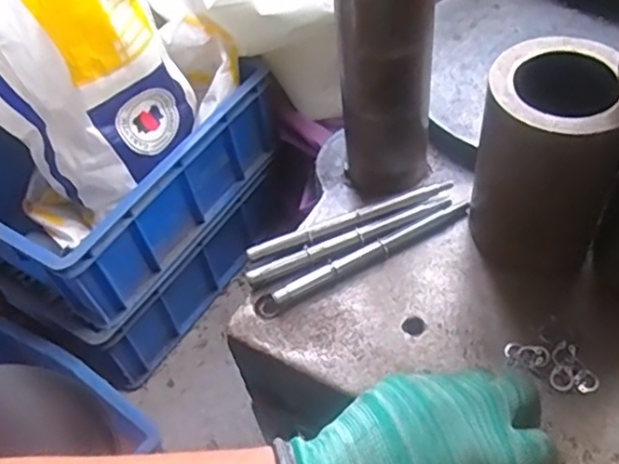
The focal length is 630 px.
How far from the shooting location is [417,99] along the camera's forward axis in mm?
429

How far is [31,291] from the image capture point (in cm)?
87.7

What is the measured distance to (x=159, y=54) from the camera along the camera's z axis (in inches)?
30.48

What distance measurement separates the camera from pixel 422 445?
0.302 m

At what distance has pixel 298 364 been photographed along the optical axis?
415 mm

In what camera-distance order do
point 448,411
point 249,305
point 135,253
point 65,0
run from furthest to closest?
1. point 135,253
2. point 65,0
3. point 249,305
4. point 448,411

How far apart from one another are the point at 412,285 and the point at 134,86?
1.584 ft

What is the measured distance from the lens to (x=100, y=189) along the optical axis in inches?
32.35

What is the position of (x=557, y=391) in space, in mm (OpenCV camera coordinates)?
(153, 98, 381)

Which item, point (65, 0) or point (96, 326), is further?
point (96, 326)

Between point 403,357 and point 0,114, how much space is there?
59.9cm

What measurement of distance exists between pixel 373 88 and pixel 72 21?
40.3cm

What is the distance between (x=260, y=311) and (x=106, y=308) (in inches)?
16.41

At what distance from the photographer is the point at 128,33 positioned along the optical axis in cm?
71.9

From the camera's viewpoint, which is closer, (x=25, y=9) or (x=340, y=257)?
(x=340, y=257)

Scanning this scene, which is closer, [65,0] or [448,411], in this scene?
[448,411]

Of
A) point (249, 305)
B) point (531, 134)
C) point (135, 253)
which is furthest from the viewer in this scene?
point (135, 253)

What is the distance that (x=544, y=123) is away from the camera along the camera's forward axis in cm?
34.0

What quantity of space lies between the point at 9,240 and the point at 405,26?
548 mm

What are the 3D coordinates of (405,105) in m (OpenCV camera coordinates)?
(0.065, -0.086, 0.423)

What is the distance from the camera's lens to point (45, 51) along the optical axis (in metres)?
0.684

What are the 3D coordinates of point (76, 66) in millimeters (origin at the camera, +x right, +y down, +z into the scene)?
(-253, -181, 700)

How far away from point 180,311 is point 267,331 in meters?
0.505
